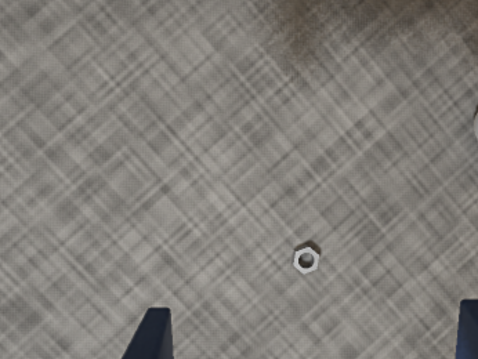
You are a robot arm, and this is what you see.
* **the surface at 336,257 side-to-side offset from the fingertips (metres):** right: 0.03
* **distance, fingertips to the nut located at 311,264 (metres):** 0.18
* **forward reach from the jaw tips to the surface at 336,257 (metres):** 0.18
